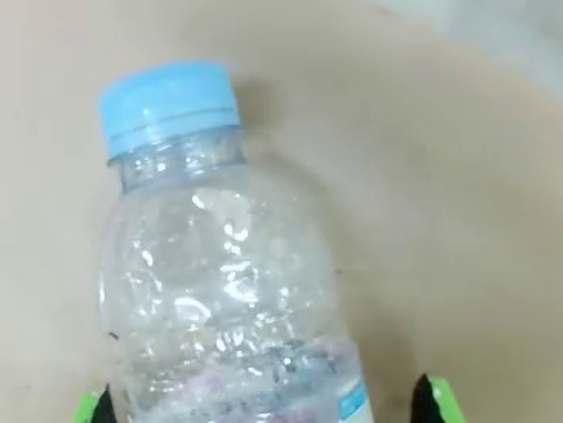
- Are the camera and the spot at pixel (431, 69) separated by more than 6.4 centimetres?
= yes
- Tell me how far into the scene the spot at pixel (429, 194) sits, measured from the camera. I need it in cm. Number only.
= 14.9
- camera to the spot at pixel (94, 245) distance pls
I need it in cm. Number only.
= 15.6
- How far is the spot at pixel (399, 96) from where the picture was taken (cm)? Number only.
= 14.8
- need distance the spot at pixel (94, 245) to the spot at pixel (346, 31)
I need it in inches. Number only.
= 3.7
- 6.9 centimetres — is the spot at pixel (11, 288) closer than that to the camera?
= no
